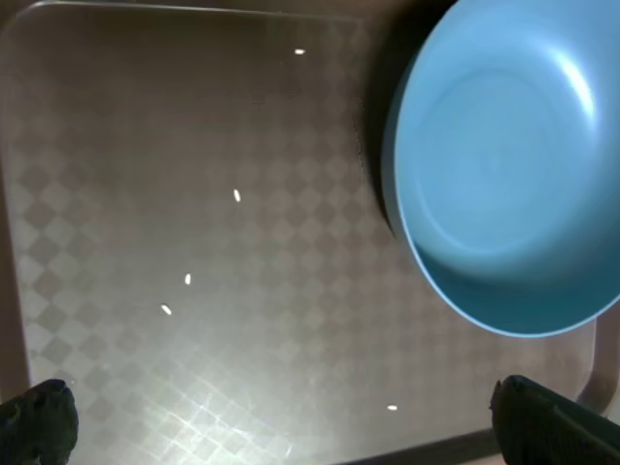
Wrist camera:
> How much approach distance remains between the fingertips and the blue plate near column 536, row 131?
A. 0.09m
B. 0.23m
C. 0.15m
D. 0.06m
B
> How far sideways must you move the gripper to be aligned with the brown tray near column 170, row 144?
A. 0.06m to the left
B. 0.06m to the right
A
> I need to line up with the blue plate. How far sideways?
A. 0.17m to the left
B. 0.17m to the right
B
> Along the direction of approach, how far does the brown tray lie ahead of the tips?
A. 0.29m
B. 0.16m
B
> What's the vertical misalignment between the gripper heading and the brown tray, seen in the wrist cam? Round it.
0.02m up
